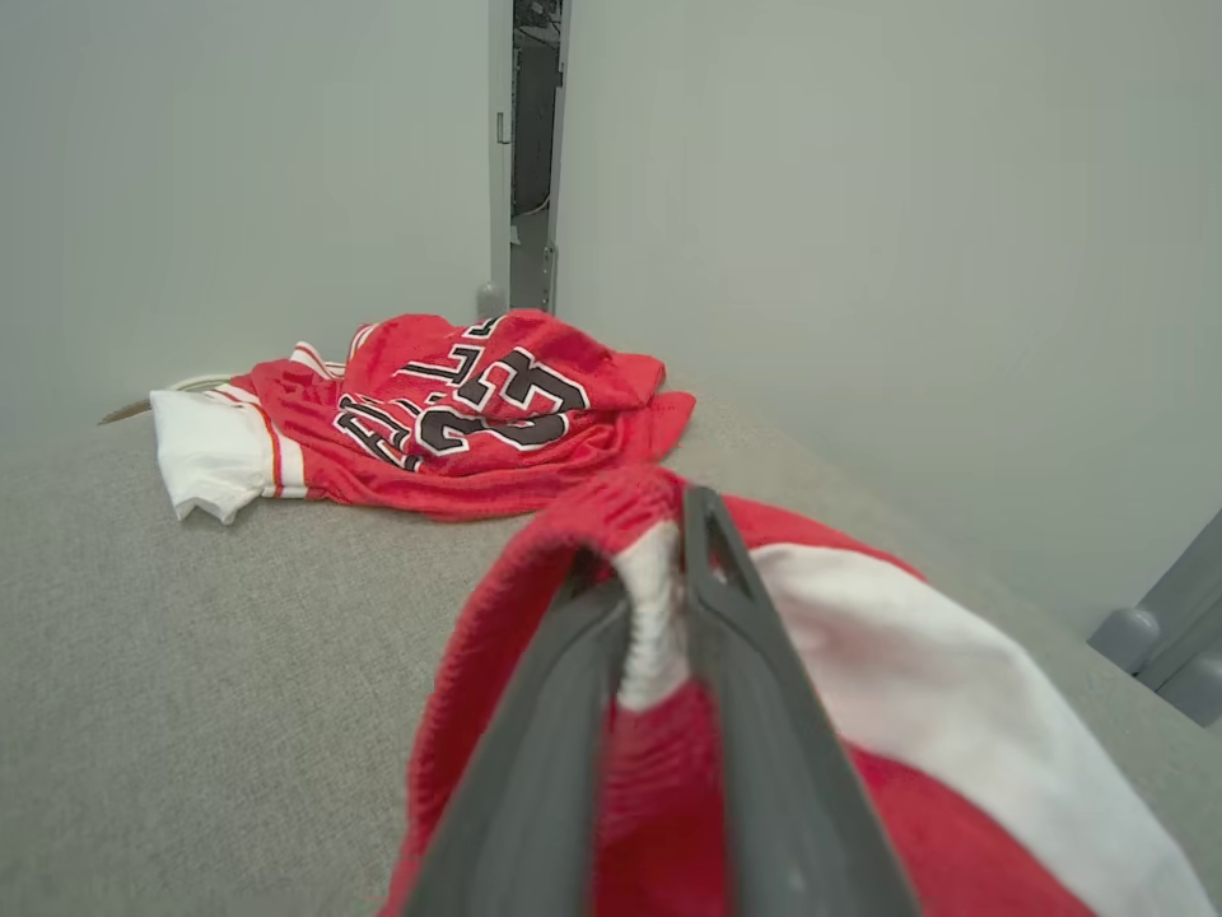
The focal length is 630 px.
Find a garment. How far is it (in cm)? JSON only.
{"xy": [465, 418], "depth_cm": 33.4}
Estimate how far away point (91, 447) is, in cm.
34.6
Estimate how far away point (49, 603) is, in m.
0.26
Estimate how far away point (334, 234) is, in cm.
72.3
